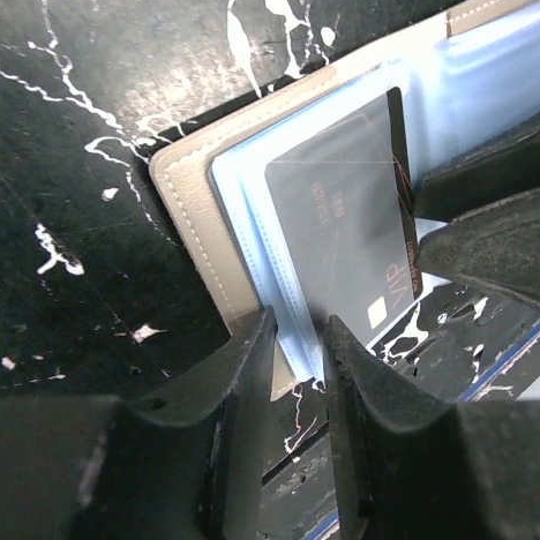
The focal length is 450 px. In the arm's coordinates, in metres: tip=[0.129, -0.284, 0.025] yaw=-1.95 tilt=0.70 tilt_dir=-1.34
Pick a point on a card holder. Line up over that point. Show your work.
Card holder: pixel (189, 217)
Where the gripper would land: (296, 323)
Error right in the image ~ -0.030 m
Error up in the image ~ 0.043 m
Image right, in the arm's axes = (cos(yaw), sin(yaw)) = (cos(-1.95), sin(-1.95)) = (-0.370, -0.929)
Image up, in the arm's axes = (-sin(yaw), cos(yaw)) = (0.929, -0.370)
Move = error right * image right + error up * image up = -0.030 * (-0.370, -0.929) + 0.043 * (0.929, -0.370) = (0.051, 0.012) m
New position = tip + move = (0.129, -0.284) + (0.051, 0.012) = (0.180, -0.272) m
Distance to move = sqrt(0.051**2 + 0.012**2) = 0.052 m
Lined up before the move (within 0.02 m)? 0.052 >= 0.02, so no
